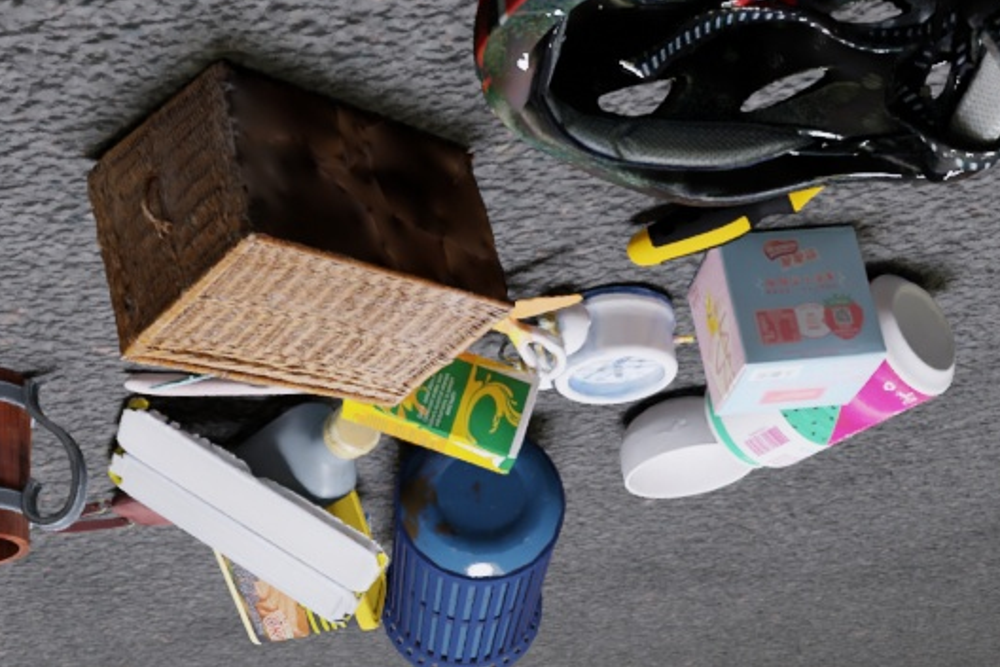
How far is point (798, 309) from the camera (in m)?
1.07
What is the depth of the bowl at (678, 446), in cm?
133.8
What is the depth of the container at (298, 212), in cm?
90.9
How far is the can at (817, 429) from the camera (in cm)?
120.9
